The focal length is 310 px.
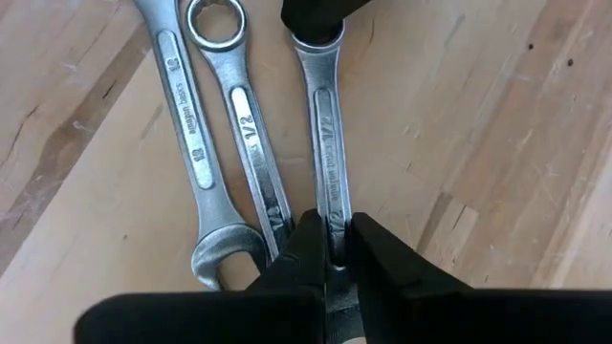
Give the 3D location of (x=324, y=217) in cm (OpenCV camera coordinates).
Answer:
(0.5, 1.3, 9.9)

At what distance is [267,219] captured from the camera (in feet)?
0.328

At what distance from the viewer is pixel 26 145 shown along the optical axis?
91 millimetres

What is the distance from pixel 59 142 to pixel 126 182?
22 mm

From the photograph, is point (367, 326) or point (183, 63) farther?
point (183, 63)

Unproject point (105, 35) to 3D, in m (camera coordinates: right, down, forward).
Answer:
(-0.062, -0.043, 0.094)

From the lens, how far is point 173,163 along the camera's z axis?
97 millimetres

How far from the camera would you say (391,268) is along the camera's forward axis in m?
0.066

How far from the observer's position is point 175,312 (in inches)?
1.40

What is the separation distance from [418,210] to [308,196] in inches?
1.45

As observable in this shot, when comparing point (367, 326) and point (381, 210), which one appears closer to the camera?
point (367, 326)

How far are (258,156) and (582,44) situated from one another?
119mm

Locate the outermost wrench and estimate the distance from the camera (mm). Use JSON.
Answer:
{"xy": [325, 124], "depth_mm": 101}

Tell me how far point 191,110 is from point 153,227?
0.039m

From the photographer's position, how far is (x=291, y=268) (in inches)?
2.63

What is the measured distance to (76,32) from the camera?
0.304ft

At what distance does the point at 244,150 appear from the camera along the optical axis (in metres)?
0.100
